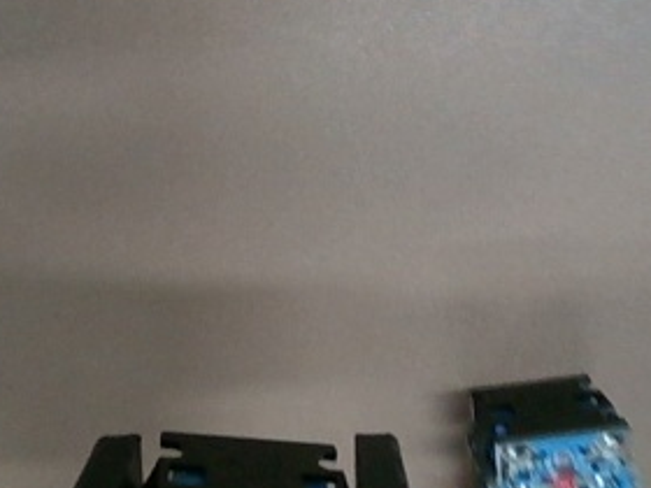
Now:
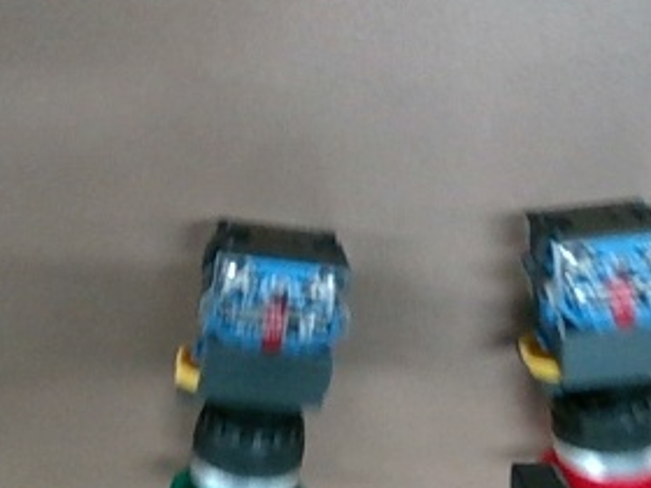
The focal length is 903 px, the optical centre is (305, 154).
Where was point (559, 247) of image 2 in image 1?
[500, 443]
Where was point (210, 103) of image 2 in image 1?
[145, 285]
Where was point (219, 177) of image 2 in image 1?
[155, 358]
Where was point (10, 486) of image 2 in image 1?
out of view
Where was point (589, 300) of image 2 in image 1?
out of view
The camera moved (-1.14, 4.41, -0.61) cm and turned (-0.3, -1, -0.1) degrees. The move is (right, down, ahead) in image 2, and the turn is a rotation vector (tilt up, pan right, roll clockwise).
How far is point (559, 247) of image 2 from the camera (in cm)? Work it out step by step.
Same point in image 1: (500, 443)
Lens distortion: small
Corrected for the turn = (500, 443) rotated by (0.3, 1, 0.1) degrees = (516, 439)
Shift in y = 439 - 247 = 192 px
Pixels from centre = 439 - 154 = 285 px
Depth = (focal length * move down - pixels from centre * move ahead) / shift = (903 * 4.41 - 285 * (-0.61)) / 192 = (3982.23 - (-173.85)) / 192 = 4156.08 / 192 = 21.6 cm
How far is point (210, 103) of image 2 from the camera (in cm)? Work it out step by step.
Same point in image 1: (145, 285)
Lens distortion: small
Corrected for the turn = (145, 285) rotated by (0.3, 1, 0.1) degrees = (161, 280)
Shift in y = 280 - 103 = 177 px
Pixels from centre = 280 - 154 = 126 px
Depth = (focal length * move down - pixels from centre * move ahead) / shift = (903 * 4.41 - 126 * (-0.61)) / 177 = (3982.23 - (-76.86)) / 177 = 4059.09 / 177 = 22.9 cm
